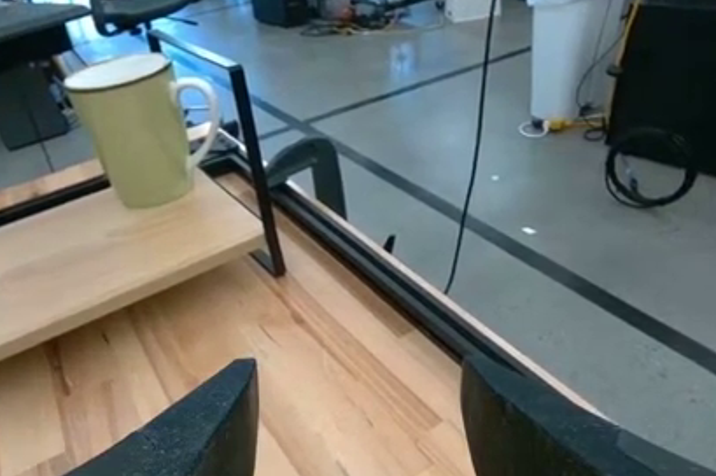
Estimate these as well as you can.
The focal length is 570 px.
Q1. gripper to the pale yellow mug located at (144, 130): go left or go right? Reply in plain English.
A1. The answer is left.

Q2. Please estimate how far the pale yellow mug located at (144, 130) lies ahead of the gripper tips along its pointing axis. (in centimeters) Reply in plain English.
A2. The pale yellow mug located at (144, 130) is 40.0 centimetres ahead.

